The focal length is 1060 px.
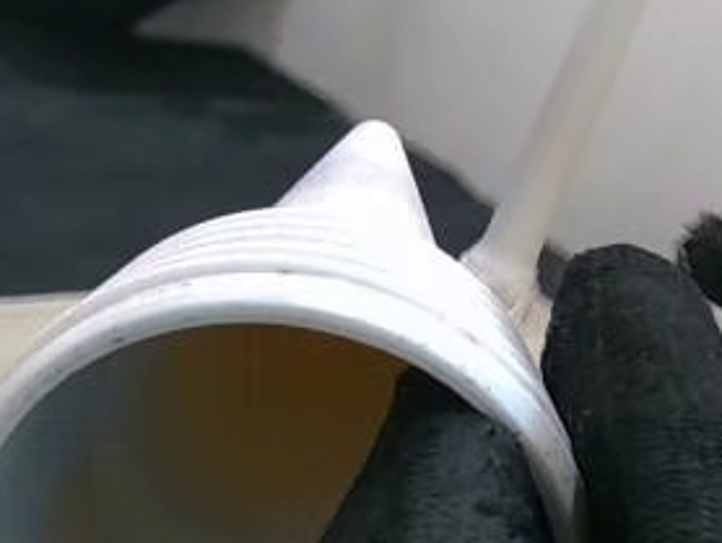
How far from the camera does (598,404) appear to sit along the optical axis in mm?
74

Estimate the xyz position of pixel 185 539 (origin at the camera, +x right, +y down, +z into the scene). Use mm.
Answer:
(-19, 29, 117)

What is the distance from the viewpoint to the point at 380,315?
2.80 inches

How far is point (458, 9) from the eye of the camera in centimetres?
92.0

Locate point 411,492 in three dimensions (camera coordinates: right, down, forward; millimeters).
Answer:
(3, 13, 64)

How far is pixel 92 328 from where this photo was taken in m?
0.076

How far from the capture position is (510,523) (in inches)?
2.46

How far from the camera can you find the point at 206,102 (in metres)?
0.880

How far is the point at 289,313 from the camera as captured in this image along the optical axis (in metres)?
0.072

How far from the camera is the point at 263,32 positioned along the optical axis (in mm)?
1048

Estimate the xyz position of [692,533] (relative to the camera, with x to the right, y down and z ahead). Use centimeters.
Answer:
(1.9, 1.5, 5.9)

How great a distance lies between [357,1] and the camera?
3.219ft
